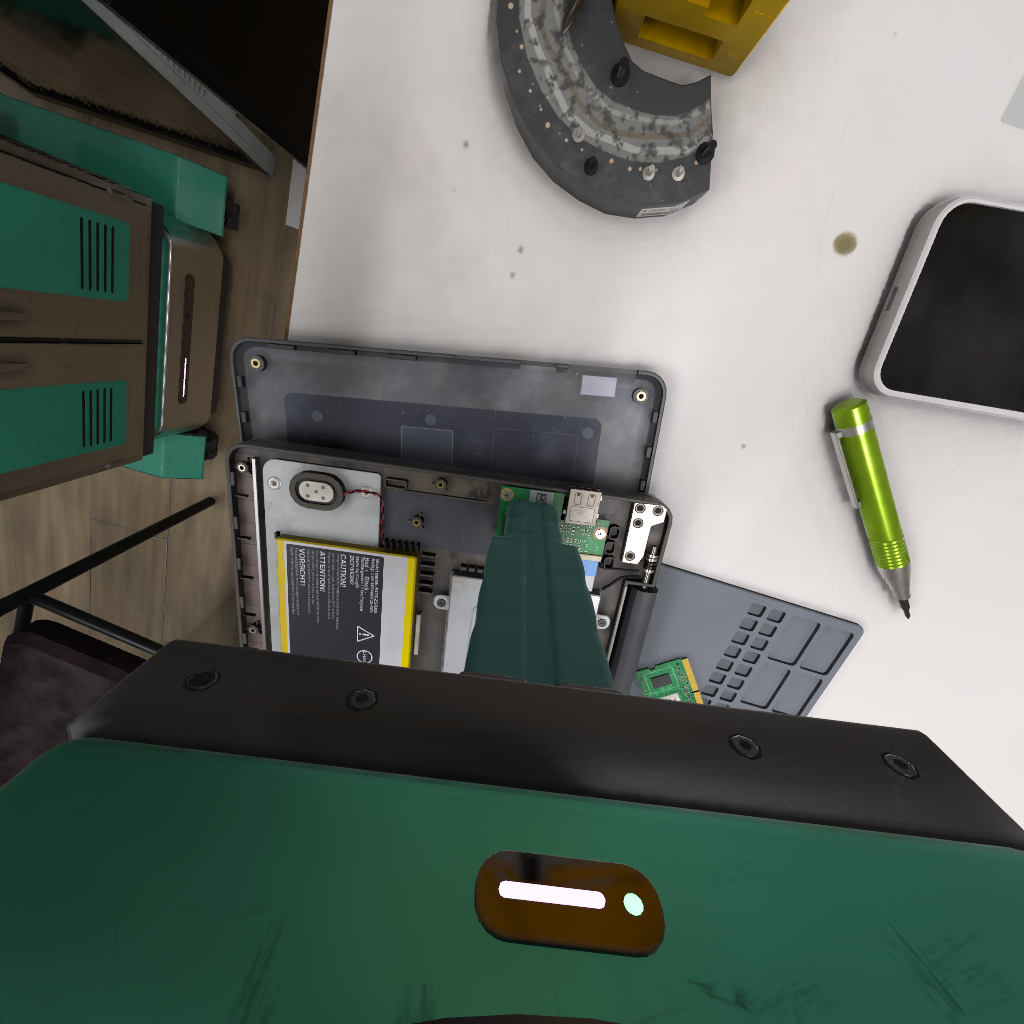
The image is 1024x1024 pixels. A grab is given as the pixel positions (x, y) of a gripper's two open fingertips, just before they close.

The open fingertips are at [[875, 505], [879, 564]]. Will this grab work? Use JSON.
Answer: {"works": false, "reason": "too_narrow"}

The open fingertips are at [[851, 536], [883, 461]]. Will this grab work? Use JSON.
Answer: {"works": false, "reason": "slips"}

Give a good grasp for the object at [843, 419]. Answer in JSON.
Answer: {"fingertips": [[831, 533], [909, 500]]}

